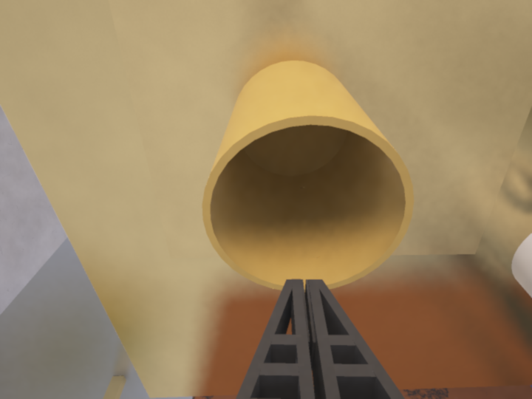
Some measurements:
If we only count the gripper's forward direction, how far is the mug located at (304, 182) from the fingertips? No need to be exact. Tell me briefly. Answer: To be level with the mug located at (304, 182), the gripper must still advance 5 inches.
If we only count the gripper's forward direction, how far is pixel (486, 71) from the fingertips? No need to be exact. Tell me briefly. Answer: To be level with pixel (486, 71), the gripper must still advance 5 inches.
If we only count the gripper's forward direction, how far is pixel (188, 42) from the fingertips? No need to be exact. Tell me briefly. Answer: To be level with pixel (188, 42), the gripper must still advance 5 inches.
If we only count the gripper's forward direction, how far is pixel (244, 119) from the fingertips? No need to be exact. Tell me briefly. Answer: To be level with pixel (244, 119), the gripper must still advance 2 inches.
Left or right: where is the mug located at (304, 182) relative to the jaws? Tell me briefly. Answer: With the gripper as reference, the mug located at (304, 182) sits to the right.
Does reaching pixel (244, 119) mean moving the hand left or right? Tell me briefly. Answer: From the hand's current position, pixel (244, 119) is to the left.
